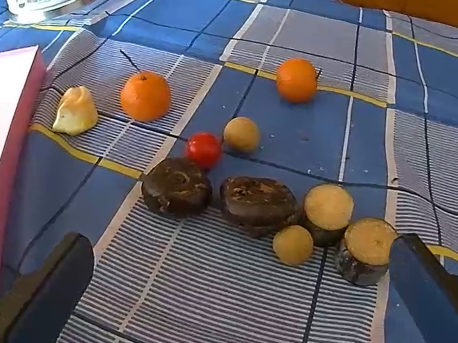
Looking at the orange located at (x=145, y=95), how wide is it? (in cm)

That'd be about 4 centimetres.

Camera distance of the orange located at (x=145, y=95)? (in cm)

Somewhere near 28 centimetres.

